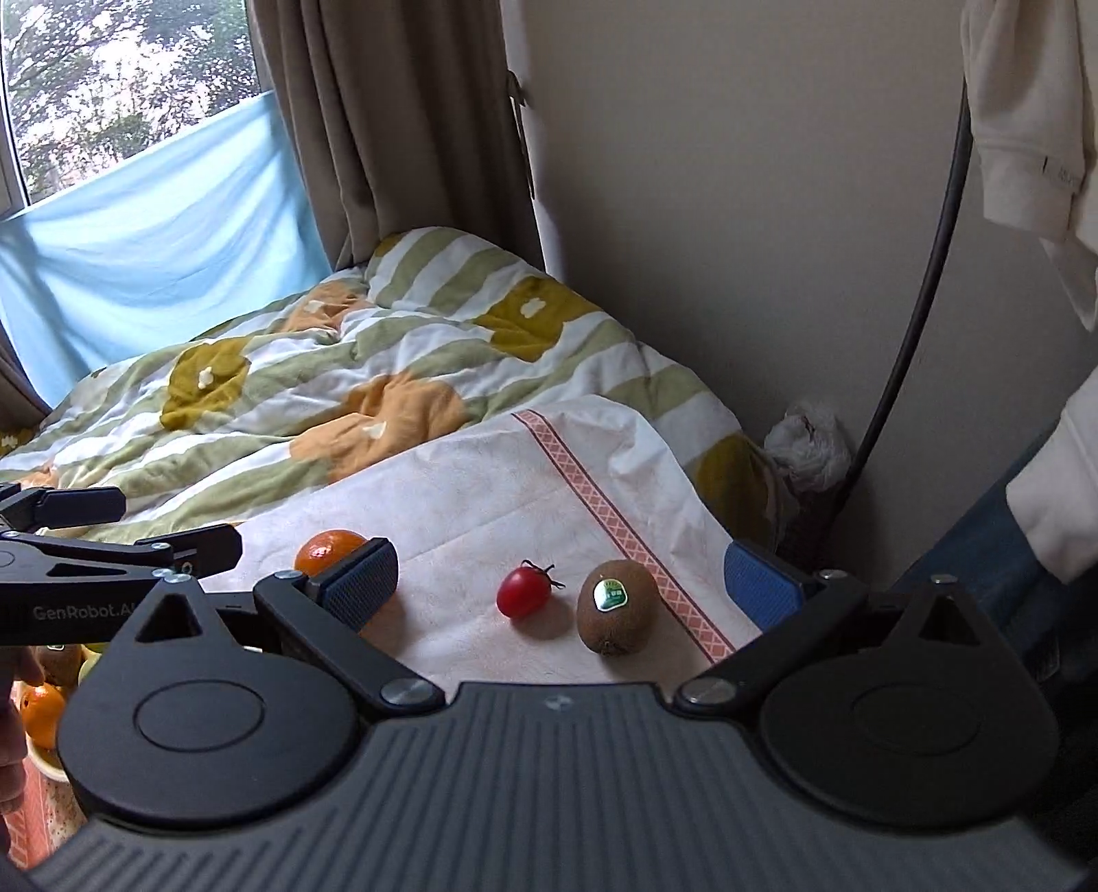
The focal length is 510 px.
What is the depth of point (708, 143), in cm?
74.4
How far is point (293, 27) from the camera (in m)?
0.810
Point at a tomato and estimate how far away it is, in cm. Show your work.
Position in the image: (523, 593)
Opposite edges: (510, 571), (544, 606)
Size in pixels = √((544 - 510)² + (606 - 571)²) = 49 px
Actual size ≈ 3.1 cm
Distance from the camera = focal length · actual size / size in pixels = 510 · 3.1 / 49 = 32.3 cm
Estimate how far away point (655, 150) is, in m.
0.871
